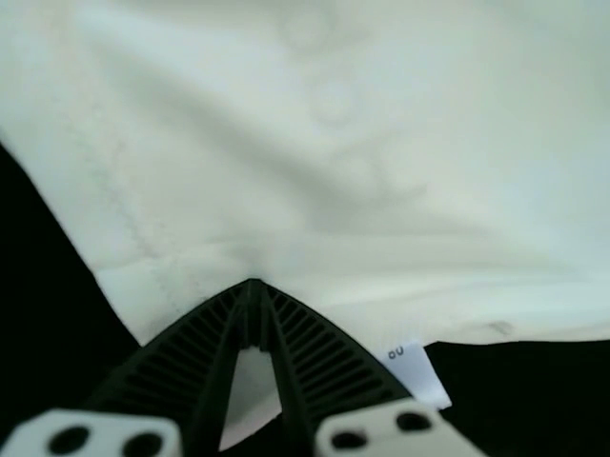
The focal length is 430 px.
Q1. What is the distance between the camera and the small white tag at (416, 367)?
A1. 0.163 metres.

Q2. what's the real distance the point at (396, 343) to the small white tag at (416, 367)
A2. 0.013 metres.

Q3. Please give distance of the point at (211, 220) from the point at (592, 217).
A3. 0.139 metres.

